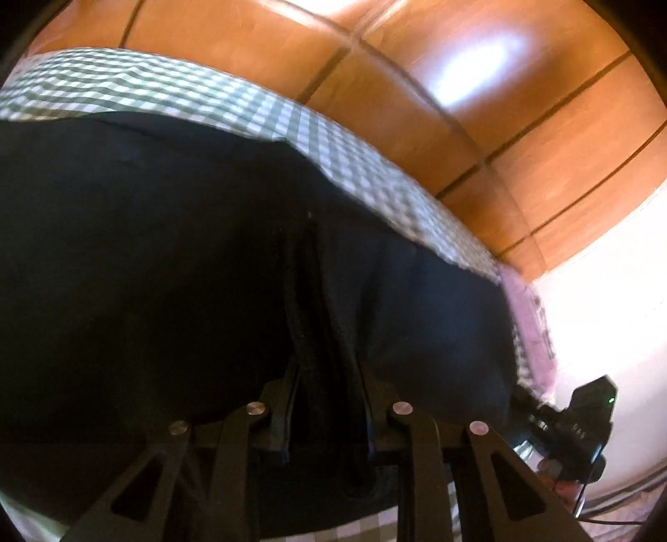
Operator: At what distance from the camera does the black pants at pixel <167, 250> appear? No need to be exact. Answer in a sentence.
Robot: Seen from the camera, the black pants at pixel <167, 250> lies at a depth of 10 cm.
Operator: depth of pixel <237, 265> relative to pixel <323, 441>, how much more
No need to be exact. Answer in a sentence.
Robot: Depth-wise, pixel <237, 265> exceeds pixel <323, 441> by 3 cm.
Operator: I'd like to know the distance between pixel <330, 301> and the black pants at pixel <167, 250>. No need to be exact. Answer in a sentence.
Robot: A string stretched from pixel <330, 301> to the black pants at pixel <167, 250> would measure 8 cm.
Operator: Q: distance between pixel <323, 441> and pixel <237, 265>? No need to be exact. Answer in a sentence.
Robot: Measured in 3D, the distance from pixel <323, 441> to pixel <237, 265> is 9 cm.
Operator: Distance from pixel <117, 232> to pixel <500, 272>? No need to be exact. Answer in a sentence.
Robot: The segment joining pixel <500, 272> and pixel <117, 232> has a length of 79 cm.
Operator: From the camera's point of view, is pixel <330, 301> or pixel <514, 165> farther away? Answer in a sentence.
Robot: Of pixel <514, 165> and pixel <330, 301>, the one sitting further away is pixel <514, 165>.
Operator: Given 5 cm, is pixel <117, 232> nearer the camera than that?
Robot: No
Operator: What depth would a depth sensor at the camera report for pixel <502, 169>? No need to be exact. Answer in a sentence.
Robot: Measured from the camera, pixel <502, 169> is 47 cm away.
